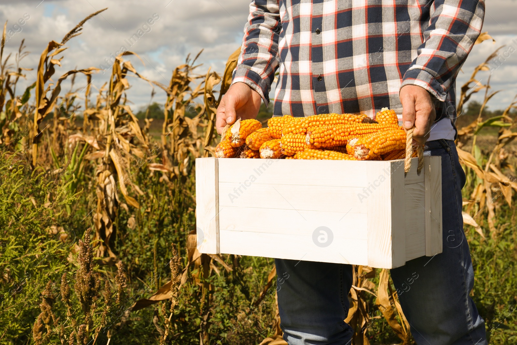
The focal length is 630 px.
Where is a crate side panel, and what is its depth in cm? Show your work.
Position in the image: (294, 171)
Edge pixels: (219, 169), (365, 174)
Size in the image = √((365 − 219)² + (174 − 169)²) = 146 px
True size ≈ 29.1 cm
Depth = focal length × true size / size in the image = 630 × 29.1 / 146 = 125.6 cm
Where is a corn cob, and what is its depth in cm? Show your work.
Position in the image: (342, 133)
Edge pixels: (305, 139), (397, 125)
Size in the image = √((397 − 305)² + (139 − 125)²) = 93 px
True size ≈ 19.4 cm
Depth = focal length × true size / size in the image = 630 × 19.4 / 93 = 131.4 cm
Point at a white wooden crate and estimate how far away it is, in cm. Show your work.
Position in the image: (320, 210)
Edge pixels: (198, 204), (440, 214)
Size in the image = √((440 − 198)² + (214 − 204)²) = 242 px
True size ≈ 48.7 cm
Depth = focal length × true size / size in the image = 630 × 48.7 / 242 = 126.8 cm
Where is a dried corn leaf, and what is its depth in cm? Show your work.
Position in the image: (122, 178)
Edge pixels: (111, 149), (133, 207)
Size in the image = √((133 − 111)² + (207 − 149)²) = 62 px
True size ≈ 23.5 cm
Depth = focal length × true size / size in the image = 630 × 23.5 / 62 = 238.8 cm
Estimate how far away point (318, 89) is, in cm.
150.5
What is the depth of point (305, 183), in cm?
125.4
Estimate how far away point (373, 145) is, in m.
1.235
